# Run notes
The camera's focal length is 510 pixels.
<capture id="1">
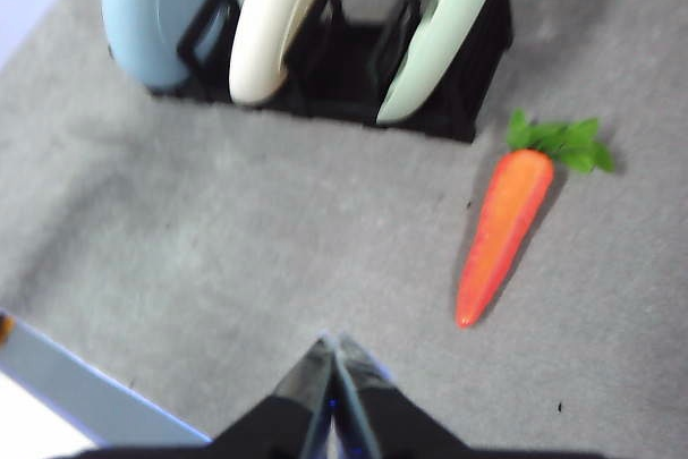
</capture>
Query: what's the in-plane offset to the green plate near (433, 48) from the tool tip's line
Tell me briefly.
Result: It needs 6.5 cm right and 7.4 cm up.
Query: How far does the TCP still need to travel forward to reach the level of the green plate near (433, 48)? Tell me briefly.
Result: The green plate near (433, 48) is 24.2 cm ahead.
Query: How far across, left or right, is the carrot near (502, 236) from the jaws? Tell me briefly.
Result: From here, 12.1 cm right.
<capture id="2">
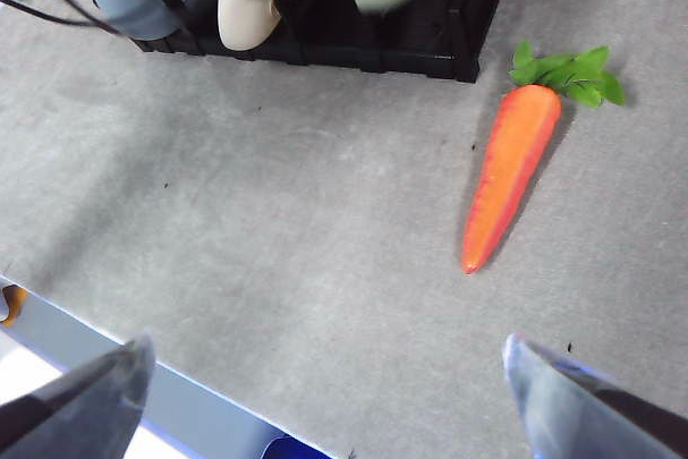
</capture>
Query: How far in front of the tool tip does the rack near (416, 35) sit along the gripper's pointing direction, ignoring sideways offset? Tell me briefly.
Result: 37.0 cm or so.
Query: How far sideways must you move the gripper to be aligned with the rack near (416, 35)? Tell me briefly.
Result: About 7.3 cm right, I think.
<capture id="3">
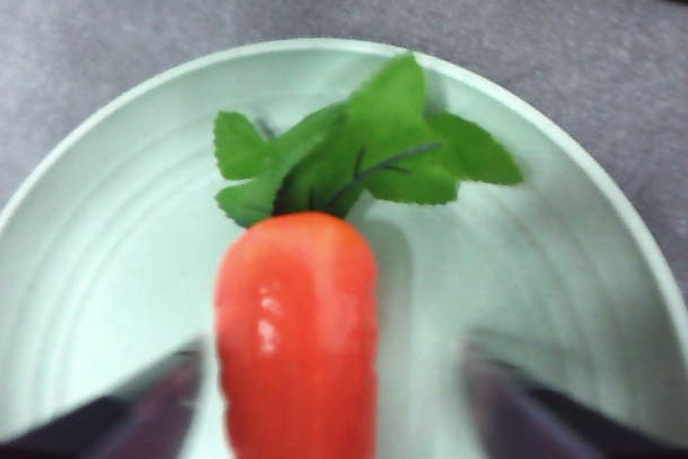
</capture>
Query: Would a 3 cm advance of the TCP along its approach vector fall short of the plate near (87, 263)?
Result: Yes
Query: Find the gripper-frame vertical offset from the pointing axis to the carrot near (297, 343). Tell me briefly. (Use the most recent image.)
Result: Nudge it 1.2 cm up.
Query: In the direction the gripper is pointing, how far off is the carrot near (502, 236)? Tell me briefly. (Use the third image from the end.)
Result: Around 22.9 cm forward.
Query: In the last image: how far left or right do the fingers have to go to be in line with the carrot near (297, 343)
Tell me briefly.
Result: 0.8 cm left.
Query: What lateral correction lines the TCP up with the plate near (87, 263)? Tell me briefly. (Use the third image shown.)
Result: Roughly 8.2 cm left.
